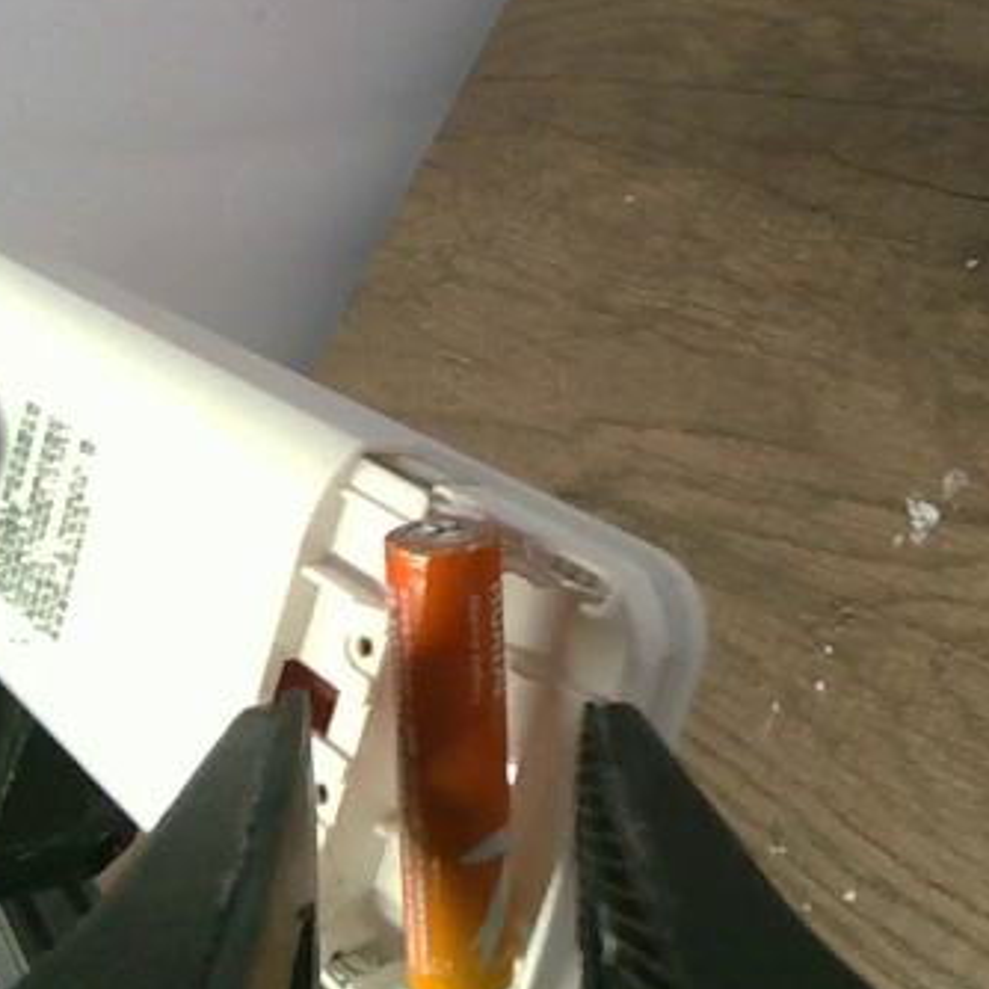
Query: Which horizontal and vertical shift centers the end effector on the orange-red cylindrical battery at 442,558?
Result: Left 0.4 centimetres; up 1.8 centimetres
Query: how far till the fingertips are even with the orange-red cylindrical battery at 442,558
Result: 0.5 centimetres
